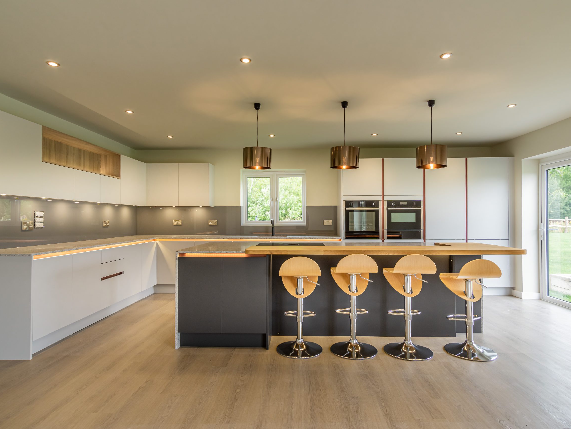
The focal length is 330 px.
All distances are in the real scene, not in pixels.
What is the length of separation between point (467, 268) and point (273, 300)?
6.00 feet

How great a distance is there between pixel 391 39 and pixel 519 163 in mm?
4011

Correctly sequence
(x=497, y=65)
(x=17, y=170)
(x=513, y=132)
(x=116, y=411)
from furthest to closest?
(x=513, y=132)
(x=17, y=170)
(x=497, y=65)
(x=116, y=411)

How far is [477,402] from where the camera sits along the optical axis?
2144 mm

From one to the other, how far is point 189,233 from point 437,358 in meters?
4.47

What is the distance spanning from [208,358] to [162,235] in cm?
323

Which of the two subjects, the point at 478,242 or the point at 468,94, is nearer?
the point at 468,94

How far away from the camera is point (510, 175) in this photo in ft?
17.0

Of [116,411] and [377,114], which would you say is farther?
[377,114]

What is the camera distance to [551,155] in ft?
15.2

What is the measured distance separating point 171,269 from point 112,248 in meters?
1.37

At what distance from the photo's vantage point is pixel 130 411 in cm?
207

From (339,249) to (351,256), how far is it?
0.54 feet

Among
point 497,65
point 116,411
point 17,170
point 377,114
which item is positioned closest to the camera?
point 116,411

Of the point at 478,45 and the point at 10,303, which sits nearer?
the point at 478,45

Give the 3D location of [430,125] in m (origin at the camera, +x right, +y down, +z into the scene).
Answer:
(1.97, -1.20, 4.41)

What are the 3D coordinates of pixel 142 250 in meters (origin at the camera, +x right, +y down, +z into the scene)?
(-2.12, 0.53, 4.84)

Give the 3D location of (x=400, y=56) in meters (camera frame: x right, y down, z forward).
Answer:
(0.89, -1.21, 2.50)

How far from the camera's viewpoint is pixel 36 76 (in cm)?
285

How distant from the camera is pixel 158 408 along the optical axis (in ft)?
6.90

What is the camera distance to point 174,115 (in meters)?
3.95

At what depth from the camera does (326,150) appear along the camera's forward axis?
19.4ft

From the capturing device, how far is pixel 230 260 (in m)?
3.10
